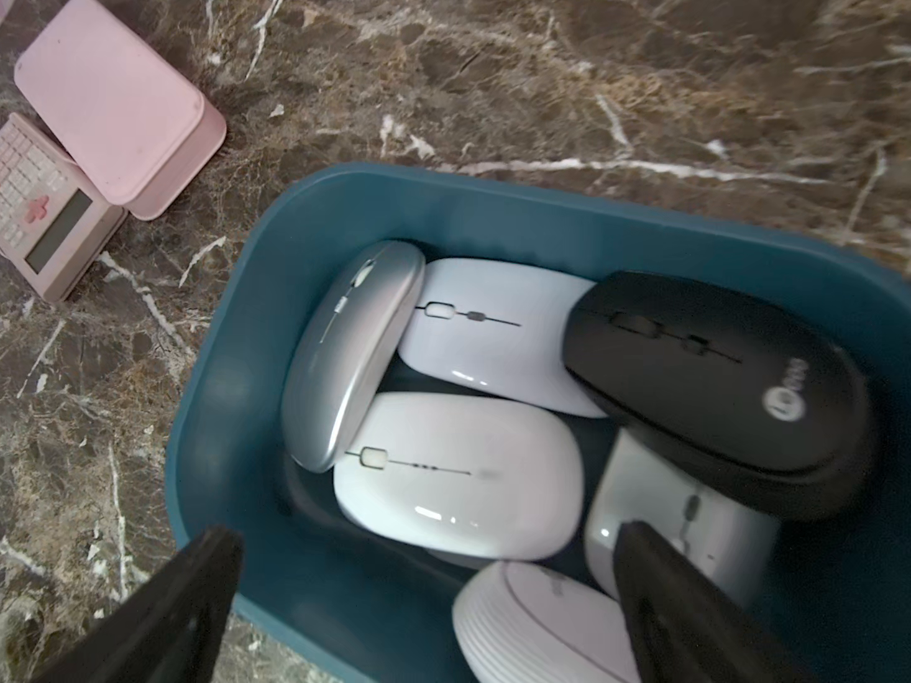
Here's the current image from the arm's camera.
Operator: I'm aiming for the black mouse at pixel <719, 383>: left or right from here?
Robot: Right
Operator: How far are the gripper fingertips from the white mouse at pixel <460, 473> in centimetres? No need to be exact.
Robot: 7 cm
Operator: What's the forward offset of the black mouse at pixel <719, 383> from the fingertips along the tool axis in centimetres? No need to be exact.
Robot: 5 cm
Operator: Distance and direction, both horizontal and vertical, from the gripper's aim to the box at pixel <473, 201> in centimetres? No need to be exact.
Robot: Right by 2 cm, up by 5 cm
Operator: Should the end effector go left or right so it's aligned with the silver mouse at pixel <351, 350>?
Robot: Left
Operator: How far forward along the gripper's axis does the box at pixel <473, 201> sit relative to the gripper's fingertips in centimetres? No need to be exact.
Robot: 11 cm
